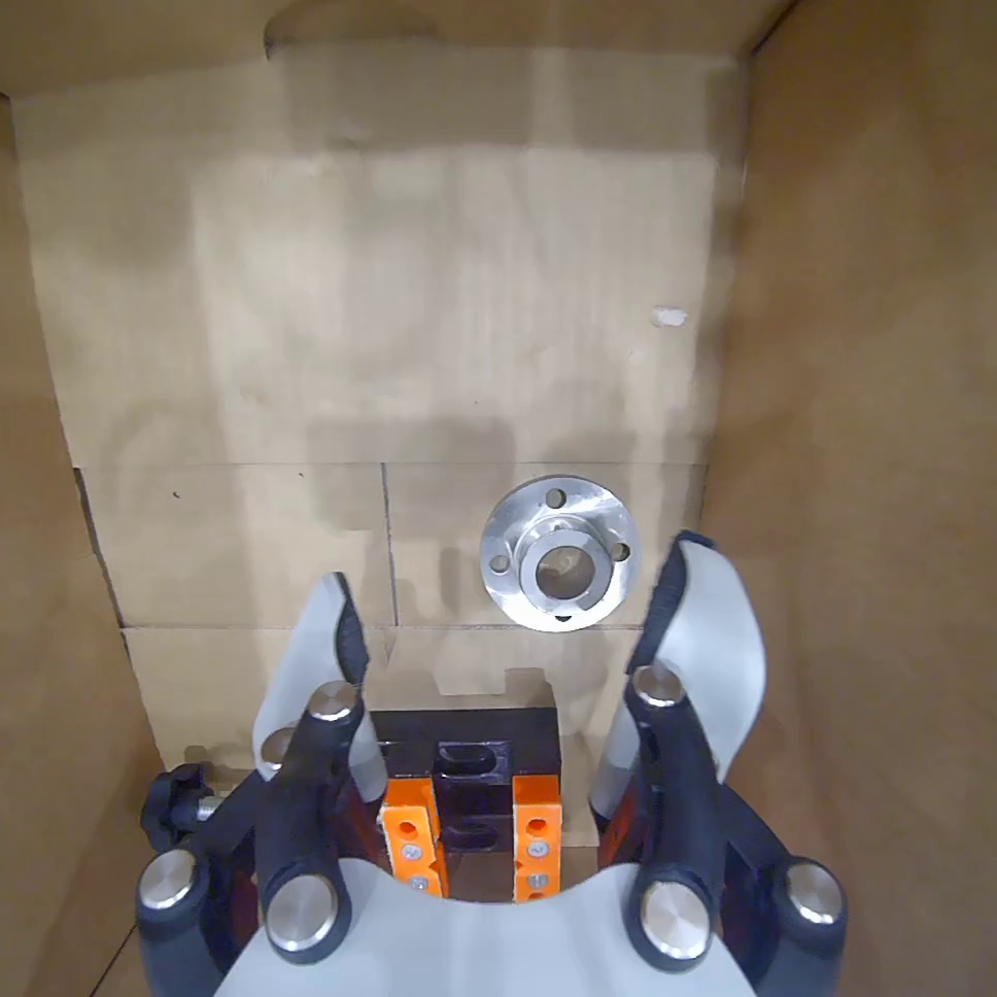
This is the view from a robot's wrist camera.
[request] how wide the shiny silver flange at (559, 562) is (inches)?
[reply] It measures about 2.2 in.
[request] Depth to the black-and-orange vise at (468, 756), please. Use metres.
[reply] 0.191 m.
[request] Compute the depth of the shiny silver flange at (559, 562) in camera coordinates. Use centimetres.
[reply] Close to 18.1 cm.
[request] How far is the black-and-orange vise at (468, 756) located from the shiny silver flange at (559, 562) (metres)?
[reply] 0.081 m
